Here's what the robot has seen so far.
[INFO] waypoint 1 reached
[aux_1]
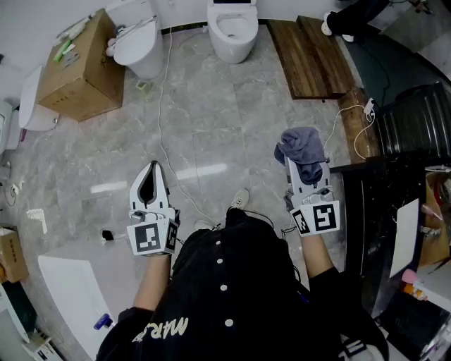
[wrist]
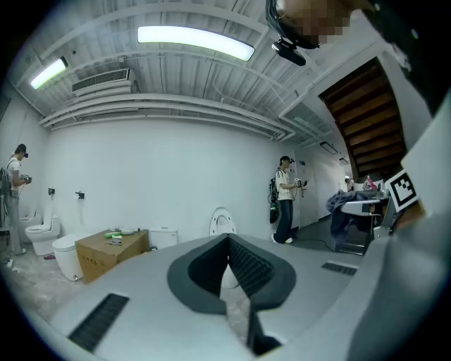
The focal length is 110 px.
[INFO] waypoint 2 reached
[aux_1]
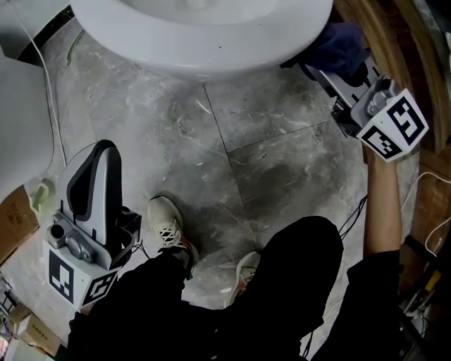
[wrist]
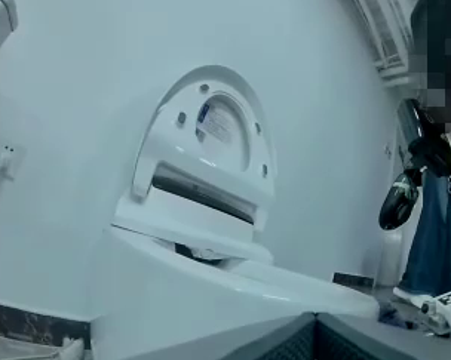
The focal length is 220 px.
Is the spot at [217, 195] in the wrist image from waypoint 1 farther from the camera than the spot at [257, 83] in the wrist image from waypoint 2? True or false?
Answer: True
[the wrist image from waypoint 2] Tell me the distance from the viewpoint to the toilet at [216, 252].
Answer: 51 centimetres
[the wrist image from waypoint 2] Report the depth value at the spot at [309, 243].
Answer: 115 centimetres
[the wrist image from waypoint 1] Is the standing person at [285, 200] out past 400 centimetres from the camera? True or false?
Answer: False
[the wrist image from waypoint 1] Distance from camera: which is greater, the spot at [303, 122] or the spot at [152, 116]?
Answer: The spot at [303, 122]
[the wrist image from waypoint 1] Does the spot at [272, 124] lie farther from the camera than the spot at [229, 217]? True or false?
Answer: True
